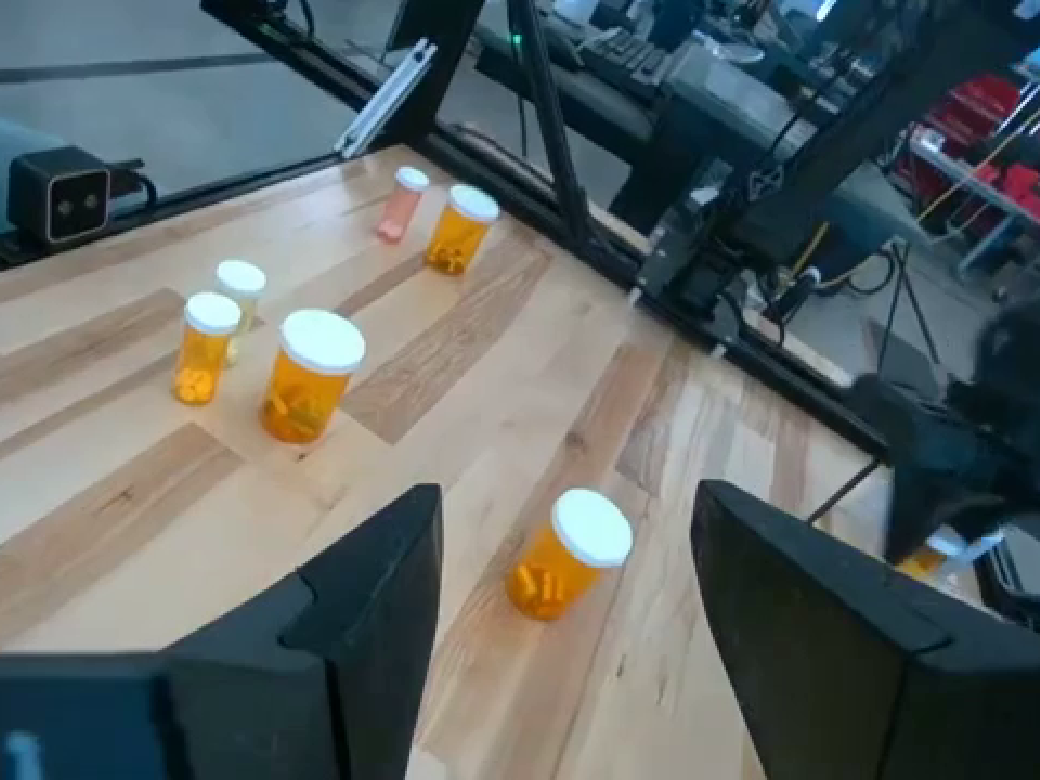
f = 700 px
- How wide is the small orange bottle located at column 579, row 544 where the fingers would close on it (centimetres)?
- around 3.9 cm
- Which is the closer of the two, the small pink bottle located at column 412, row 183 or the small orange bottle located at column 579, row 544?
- the small orange bottle
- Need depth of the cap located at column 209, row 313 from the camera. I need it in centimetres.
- around 35.3 cm
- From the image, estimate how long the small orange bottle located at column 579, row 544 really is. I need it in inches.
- around 3.0 in
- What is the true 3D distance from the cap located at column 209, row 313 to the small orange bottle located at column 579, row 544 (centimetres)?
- around 22.2 cm
